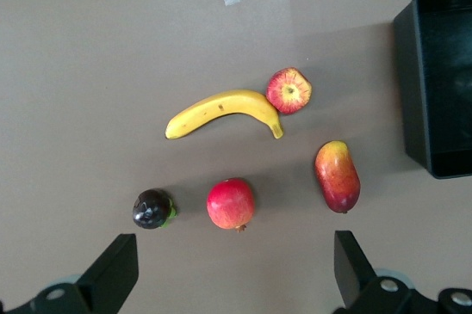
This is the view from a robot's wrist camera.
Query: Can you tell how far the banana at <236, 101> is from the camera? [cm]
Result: Close to 51.9 centimetres.
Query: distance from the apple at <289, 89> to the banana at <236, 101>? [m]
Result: Roughly 0.086 metres in a straight line.
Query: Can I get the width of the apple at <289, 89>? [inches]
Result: Roughly 2.5 inches.
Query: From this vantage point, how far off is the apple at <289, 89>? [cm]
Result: 49.5 centimetres or so.
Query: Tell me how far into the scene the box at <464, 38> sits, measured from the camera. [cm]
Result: Depth: 55.0 centimetres.
